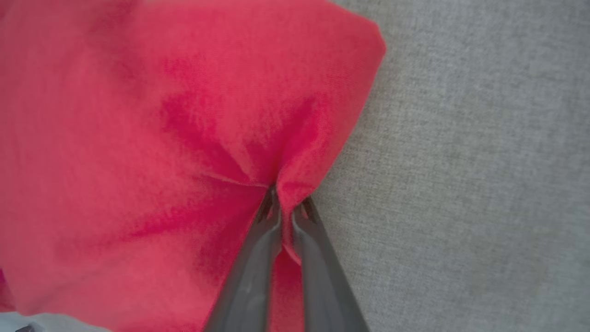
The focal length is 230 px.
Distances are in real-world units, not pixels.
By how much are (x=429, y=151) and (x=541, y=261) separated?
0.063m

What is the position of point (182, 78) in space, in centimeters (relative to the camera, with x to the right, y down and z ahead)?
(-4.6, -3.5, 9.2)

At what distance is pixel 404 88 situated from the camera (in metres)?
0.085

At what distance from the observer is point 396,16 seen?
0.084 meters

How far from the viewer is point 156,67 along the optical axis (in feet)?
0.306

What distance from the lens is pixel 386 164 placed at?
0.089 metres

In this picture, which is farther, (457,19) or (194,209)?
(194,209)

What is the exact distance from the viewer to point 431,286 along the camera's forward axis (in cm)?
9.3

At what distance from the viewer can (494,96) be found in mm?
80

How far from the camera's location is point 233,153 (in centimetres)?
9.4

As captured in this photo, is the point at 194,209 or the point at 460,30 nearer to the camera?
the point at 460,30

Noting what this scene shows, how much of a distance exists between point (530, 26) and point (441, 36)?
32 millimetres

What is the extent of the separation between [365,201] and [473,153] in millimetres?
43

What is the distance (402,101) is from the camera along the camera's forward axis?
3.37 inches

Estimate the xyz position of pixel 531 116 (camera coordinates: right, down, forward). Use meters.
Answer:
(0.086, -0.017, 0.079)

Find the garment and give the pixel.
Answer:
(138, 138)

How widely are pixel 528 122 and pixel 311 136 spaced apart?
0.260ft
